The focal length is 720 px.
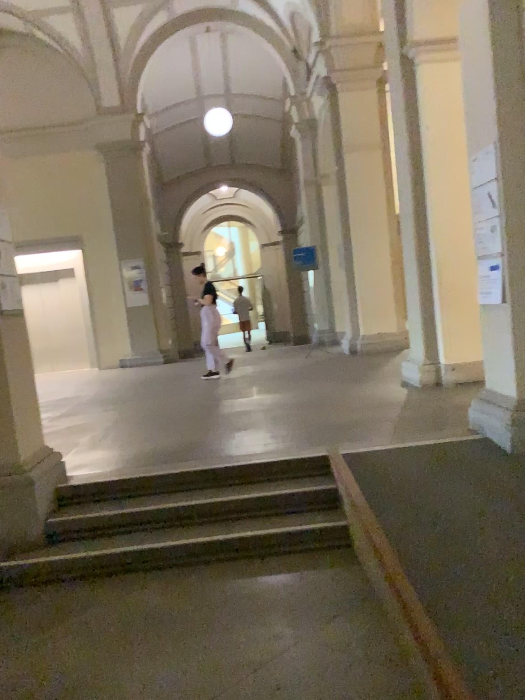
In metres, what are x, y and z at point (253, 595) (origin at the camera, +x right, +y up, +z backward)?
(-0.05, -1.22, -3.53)

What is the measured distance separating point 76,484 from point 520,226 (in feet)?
10.6

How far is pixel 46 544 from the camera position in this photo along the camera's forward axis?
431cm

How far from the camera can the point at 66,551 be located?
13.7 feet

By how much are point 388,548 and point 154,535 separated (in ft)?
5.54

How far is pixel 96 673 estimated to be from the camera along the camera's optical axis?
2.91 metres

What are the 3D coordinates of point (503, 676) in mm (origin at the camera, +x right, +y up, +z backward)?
(772, -1049, -2276)

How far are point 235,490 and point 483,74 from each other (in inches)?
117

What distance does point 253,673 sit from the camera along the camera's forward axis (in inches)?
110

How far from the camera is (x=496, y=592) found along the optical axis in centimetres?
278

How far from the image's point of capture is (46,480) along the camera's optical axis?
4.59 m

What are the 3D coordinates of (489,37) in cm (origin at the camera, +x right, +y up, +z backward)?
(131, 180, -424)

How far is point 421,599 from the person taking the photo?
2794 millimetres

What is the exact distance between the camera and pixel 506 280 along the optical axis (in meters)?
4.38

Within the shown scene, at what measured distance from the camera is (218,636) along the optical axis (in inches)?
124

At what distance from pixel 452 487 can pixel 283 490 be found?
109 cm
